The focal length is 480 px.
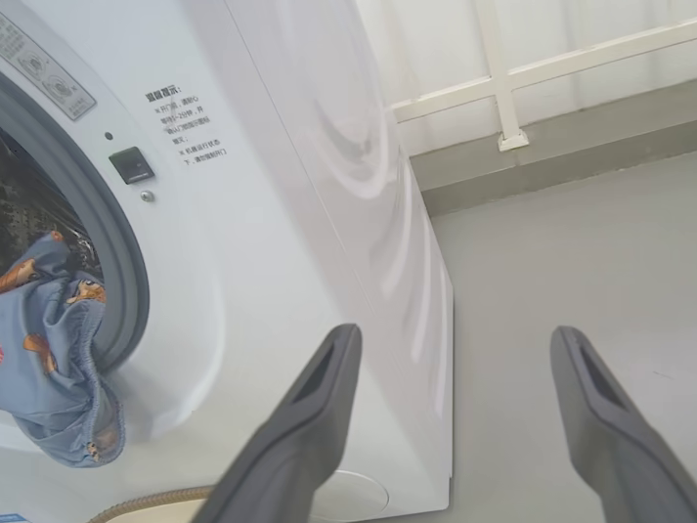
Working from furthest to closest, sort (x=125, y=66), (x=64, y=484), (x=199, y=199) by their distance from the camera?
(x=64, y=484) → (x=199, y=199) → (x=125, y=66)

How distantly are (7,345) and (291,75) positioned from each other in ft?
1.09

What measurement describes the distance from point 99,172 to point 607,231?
81.5 cm

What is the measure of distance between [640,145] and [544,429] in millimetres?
753

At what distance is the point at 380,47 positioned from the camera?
3.888ft

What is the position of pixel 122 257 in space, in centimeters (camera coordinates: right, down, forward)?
(-16.9, -0.2, 40.2)

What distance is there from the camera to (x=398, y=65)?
47.56 inches

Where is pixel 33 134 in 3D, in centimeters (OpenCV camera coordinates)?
(-20.3, -8.2, 35.7)

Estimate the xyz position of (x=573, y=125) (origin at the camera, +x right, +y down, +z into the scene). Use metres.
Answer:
(0.558, -0.346, 1.154)

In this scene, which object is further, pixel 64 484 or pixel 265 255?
pixel 64 484

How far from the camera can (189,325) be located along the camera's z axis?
0.43 metres

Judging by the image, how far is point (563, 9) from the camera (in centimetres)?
106.4

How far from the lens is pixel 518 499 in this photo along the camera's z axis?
0.51 meters

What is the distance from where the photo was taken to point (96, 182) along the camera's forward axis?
37.4cm

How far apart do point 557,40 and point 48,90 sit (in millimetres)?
1096

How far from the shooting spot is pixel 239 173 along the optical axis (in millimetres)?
325

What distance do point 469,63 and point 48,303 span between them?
3.374 feet

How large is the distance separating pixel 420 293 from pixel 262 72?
1.166ft

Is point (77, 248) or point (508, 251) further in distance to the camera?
point (508, 251)

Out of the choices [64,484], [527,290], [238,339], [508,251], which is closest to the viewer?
[238,339]

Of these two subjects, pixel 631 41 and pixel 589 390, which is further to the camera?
pixel 631 41

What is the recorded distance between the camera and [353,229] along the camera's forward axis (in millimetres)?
436

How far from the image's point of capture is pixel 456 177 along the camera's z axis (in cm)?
114.7
